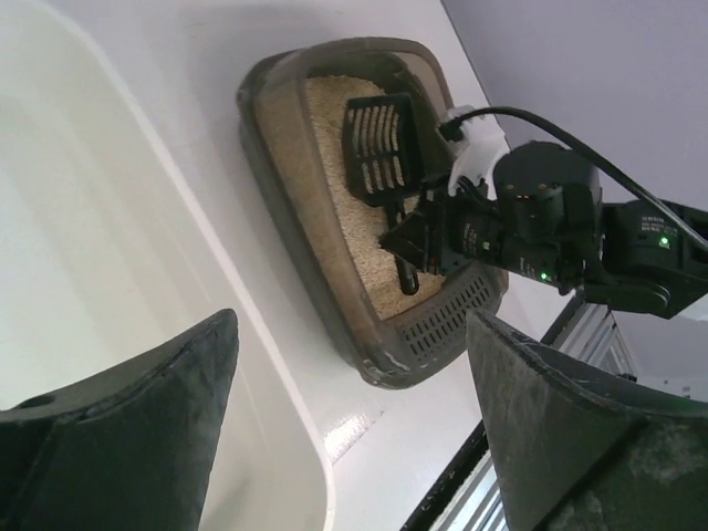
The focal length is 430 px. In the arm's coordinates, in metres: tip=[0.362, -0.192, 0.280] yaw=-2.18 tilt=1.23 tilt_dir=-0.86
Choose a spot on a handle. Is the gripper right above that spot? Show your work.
Handle: at (394, 209)
Spot straight below the gripper: (173, 361)
Offset right in the picture ≈ 0.217 m
Offset up in the picture ≈ 0.175 m
Picture right, in the arm's axes = (cos(yaw), sin(yaw)) = (cos(-2.18), sin(-2.18)) = (-0.572, -0.820)
Picture up, in the arm's axes = (-sin(yaw), cos(yaw)) = (0.820, -0.572)
Move = offset right × picture right + offset up × picture up = 0.217 × (-0.572, -0.820) + 0.175 × (0.820, -0.572) = (0.019, -0.278) m
Goal = tip + move = (0.362, -0.192) + (0.019, -0.278) = (0.381, -0.470) m
Length of the move = √(0.019² + (-0.278)²) = 0.279 m
Lined up (within 0.02 m)? 0.279 ≥ 0.02, so no
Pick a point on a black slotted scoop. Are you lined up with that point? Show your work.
Black slotted scoop: at (382, 154)
Spot straight below the gripper: (173, 361)
Offset right in the picture ≈ 0.193 m
Offset up in the picture ≈ 0.234 m
Picture right, in the arm's axes = (cos(yaw), sin(yaw)) = (cos(-2.18), sin(-2.18)) = (-0.572, -0.820)
Picture up, in the arm's axes = (-sin(yaw), cos(yaw)) = (0.820, -0.572)
Move = offset right × picture right + offset up × picture up = 0.193 × (-0.572, -0.820) + 0.234 × (0.820, -0.572) = (0.081, -0.292) m
Goal = tip + move = (0.362, -0.192) + (0.081, -0.292) = (0.443, -0.484) m
Length of the move = √(0.081² + (-0.292)²) = 0.303 m
Lined up (within 0.02 m)? 0.303 ≥ 0.02, so no
